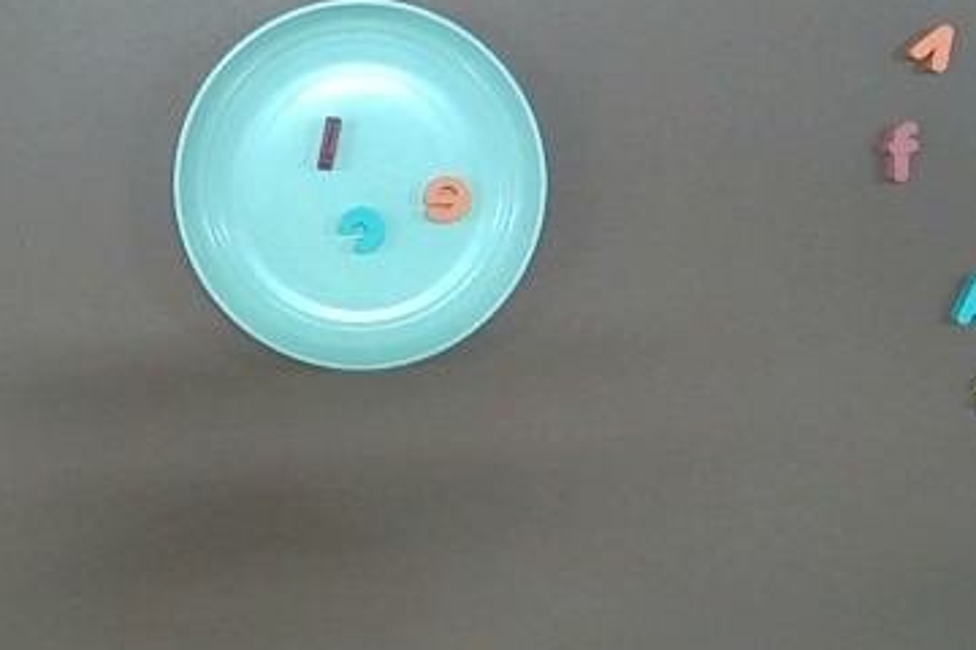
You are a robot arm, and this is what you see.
For this image, determine the depth of the round pale mint-green plate.
Answer:
Around 57.1 cm
Hey, how wide's the round pale mint-green plate?
Answer:
Around 19.6 cm
